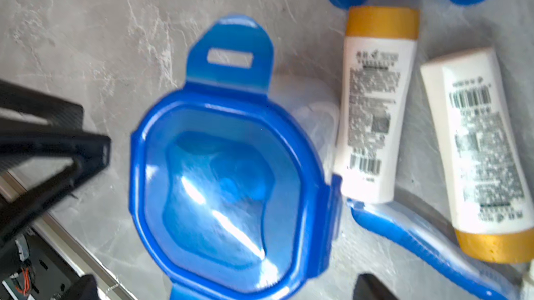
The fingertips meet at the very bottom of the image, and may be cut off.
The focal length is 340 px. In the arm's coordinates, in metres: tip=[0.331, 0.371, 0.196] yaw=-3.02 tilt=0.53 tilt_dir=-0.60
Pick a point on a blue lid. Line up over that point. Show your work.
Blue lid: pixel (231, 198)
Where the gripper would land: (263, 237)
Error right in the image ≈ -0.012 m
Error up in the image ≈ 0.012 m
Image right, in the arm's axes = (cos(yaw), sin(yaw)) = (cos(-3.02), sin(-3.02)) = (-0.993, -0.121)
Image up, in the arm's axes = (-sin(yaw), cos(yaw)) = (0.121, -0.993)
Move = error right * image right + error up * image up = -0.012 * (-0.993, -0.121) + 0.012 * (0.121, -0.993) = (0.013, -0.010) m
Goal = tip + move = (0.331, 0.371) + (0.013, -0.010) = (0.344, 0.361) m
Length of the move = sqrt(0.013^2 + (-0.010)^2) = 0.016 m
Already lined up (within 0.02 m)? 0.016 < 0.02, so yes
